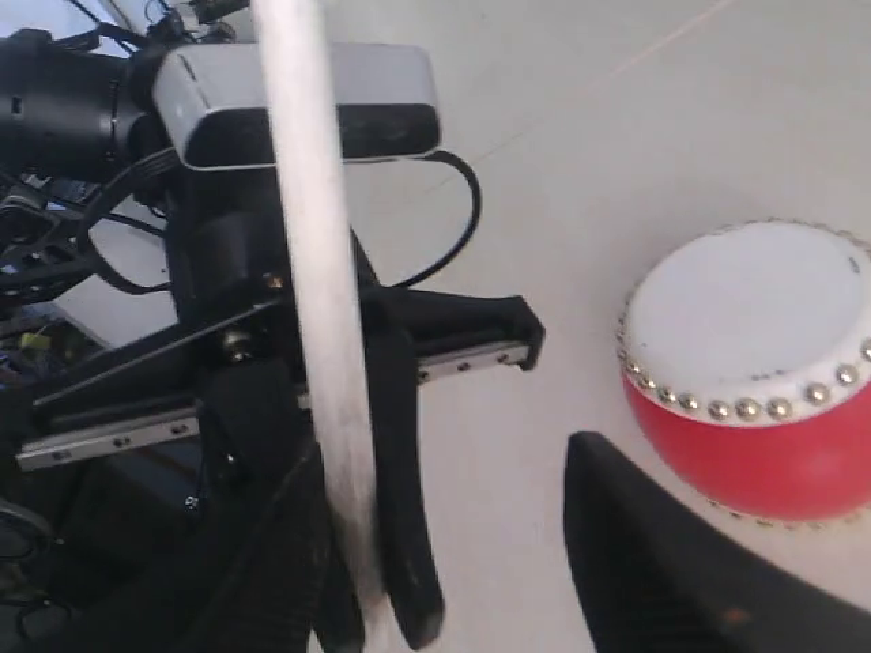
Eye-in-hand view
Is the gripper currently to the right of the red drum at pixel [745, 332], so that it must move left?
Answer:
no
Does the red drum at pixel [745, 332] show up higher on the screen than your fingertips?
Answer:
yes
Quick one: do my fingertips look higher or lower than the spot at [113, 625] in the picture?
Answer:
higher
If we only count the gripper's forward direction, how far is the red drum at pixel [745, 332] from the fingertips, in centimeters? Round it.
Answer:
17cm
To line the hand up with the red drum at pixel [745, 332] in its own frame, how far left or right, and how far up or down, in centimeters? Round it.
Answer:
14cm right, 4cm down
